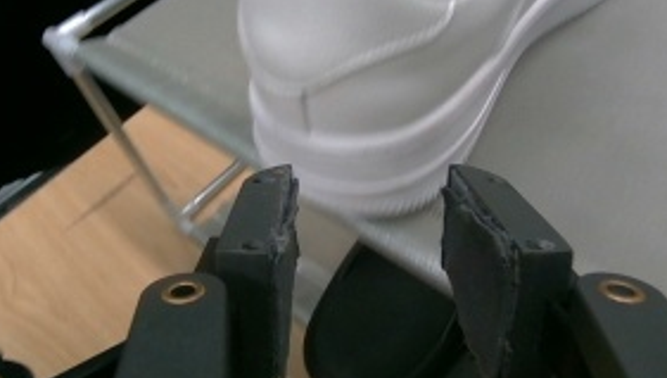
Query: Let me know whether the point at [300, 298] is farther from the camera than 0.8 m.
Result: No
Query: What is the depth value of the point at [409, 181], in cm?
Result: Around 17.2 cm
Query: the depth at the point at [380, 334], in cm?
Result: Around 32.6 cm
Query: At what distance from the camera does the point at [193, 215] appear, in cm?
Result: Around 45.2 cm
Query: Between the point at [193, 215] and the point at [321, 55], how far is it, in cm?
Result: Around 34.1 cm
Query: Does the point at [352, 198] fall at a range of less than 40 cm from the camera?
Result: Yes
